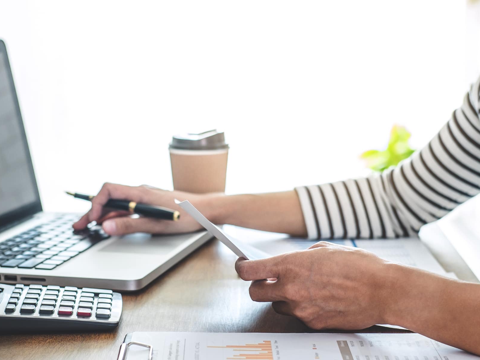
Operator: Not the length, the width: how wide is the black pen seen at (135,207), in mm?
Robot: 12 millimeters
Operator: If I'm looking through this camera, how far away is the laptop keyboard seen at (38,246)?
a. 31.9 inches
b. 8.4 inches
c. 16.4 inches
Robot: a.
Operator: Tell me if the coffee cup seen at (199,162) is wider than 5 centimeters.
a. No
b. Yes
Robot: b.
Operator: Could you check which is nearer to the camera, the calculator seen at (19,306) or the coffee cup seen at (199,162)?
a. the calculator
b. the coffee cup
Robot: a.
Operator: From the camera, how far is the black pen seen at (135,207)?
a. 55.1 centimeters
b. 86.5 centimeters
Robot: b.
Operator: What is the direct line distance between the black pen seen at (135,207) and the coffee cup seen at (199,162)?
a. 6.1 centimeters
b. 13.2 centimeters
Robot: b.
